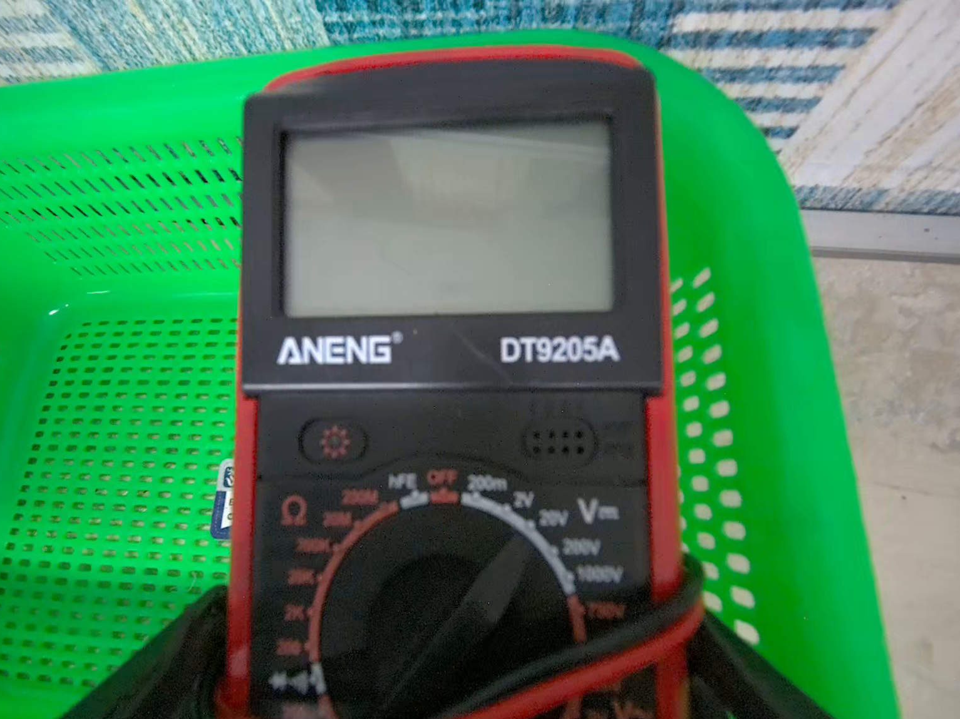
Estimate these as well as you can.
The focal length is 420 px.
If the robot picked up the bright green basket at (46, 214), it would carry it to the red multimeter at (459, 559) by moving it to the right in the frame.
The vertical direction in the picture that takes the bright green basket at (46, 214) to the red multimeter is down.
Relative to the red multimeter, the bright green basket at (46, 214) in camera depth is farther.
